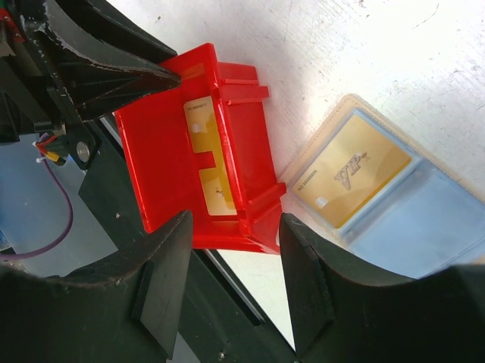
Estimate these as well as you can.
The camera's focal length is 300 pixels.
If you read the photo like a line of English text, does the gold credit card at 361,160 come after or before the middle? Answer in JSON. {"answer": "after"}
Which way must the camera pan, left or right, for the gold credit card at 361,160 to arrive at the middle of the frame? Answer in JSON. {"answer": "right"}
